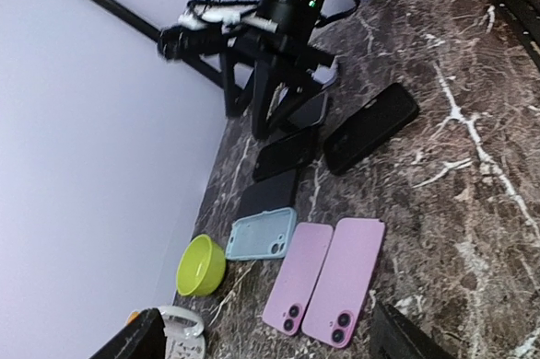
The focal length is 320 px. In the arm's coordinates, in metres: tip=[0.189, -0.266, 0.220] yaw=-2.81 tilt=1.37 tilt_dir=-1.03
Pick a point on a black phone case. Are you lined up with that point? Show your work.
Black phone case: pixel (392, 109)
Going straight down, the gripper lands at: (458, 357)
Error right in the image ≈ 0.039 m (measured in the arm's xy plane; from this camera angle, the point appears left of the landing spot)
Error up in the image ≈ 0.301 m
Image right, in the arm's axes = (cos(yaw), sin(yaw)) = (cos(-2.81), sin(-2.81)) = (-0.946, -0.326)
Image up, in the arm's axes = (-sin(yaw), cos(yaw)) = (0.326, -0.946)
Move = error right · image right + error up · image up = 0.039 · (-0.946, -0.326) + 0.301 · (0.326, -0.946) = (0.061, -0.297) m
Goal = tip + move = (0.189, -0.266) + (0.061, -0.297) = (0.250, -0.563) m
Length of the move = √(0.061² + (-0.297)²) = 0.303 m
Lined up (within 0.02 m)? 0.303 ≥ 0.02, so no
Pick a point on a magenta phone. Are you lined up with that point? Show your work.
Magenta phone: pixel (334, 308)
Going straight down, the gripper lands at: (458, 357)
Error right in the image ≈ -0.112 m
Error up in the image ≈ 0.092 m
Image right, in the arm's axes = (cos(yaw), sin(yaw)) = (cos(-2.81), sin(-2.81)) = (-0.946, -0.326)
Image up, in the arm's axes = (-sin(yaw), cos(yaw)) = (0.326, -0.946)
Move = error right · image right + error up · image up = -0.112 · (-0.946, -0.326) + 0.092 · (0.326, -0.946) = (0.136, -0.051) m
Goal = tip + move = (0.189, -0.266) + (0.136, -0.051) = (0.325, -0.317) m
Length of the move = √(0.136² + (-0.051)²) = 0.145 m
Lined up (within 0.02 m)? 0.145 ≥ 0.02, so no
